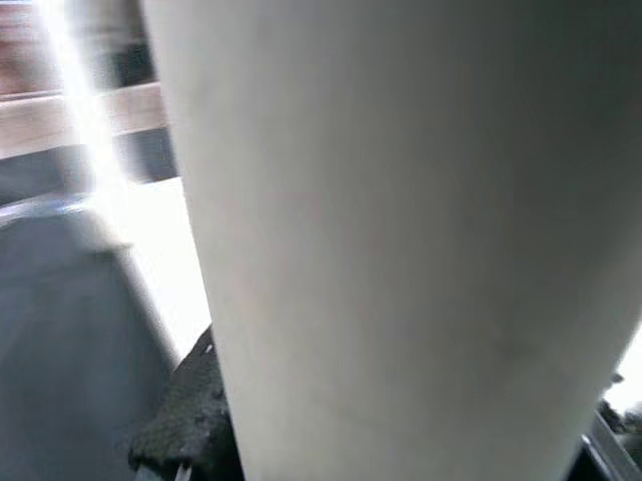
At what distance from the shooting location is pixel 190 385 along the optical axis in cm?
6.7

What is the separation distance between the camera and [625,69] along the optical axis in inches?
1.64

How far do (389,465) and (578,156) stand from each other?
4.9 cm

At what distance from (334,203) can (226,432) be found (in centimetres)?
4.2

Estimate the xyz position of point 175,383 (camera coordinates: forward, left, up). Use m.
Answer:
(0.068, 0.025, -0.024)

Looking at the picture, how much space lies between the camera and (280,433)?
0.204 feet

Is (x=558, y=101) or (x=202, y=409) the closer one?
(x=558, y=101)

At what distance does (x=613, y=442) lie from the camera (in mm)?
63

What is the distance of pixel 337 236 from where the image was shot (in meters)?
0.047

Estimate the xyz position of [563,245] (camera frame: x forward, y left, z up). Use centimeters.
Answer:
(4.7, -2.7, -0.1)

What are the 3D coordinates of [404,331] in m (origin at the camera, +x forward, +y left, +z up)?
(0.049, -0.010, -0.011)

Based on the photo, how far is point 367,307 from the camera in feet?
0.161

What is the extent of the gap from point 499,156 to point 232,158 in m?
0.030

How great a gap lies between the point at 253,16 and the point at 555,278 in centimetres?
4.5

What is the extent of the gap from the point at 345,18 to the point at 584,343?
0.051 meters

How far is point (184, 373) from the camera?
69 millimetres

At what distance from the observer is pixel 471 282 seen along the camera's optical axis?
47 millimetres

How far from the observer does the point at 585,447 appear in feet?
0.211

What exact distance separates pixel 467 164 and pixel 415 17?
0.052ft
